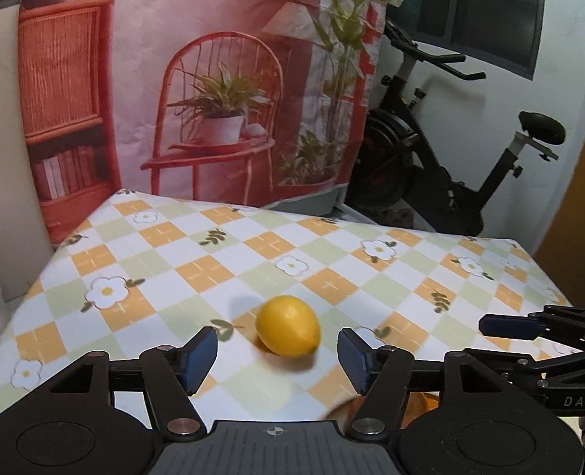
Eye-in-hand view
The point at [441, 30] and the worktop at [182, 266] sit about 178.0 centimetres from each other.
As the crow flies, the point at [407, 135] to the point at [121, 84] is 112.4 centimetres.
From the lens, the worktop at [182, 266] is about 38.4 centimetres away.
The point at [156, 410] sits 6.0 centimetres from the camera.
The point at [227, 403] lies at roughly 24.1 centimetres from the camera.
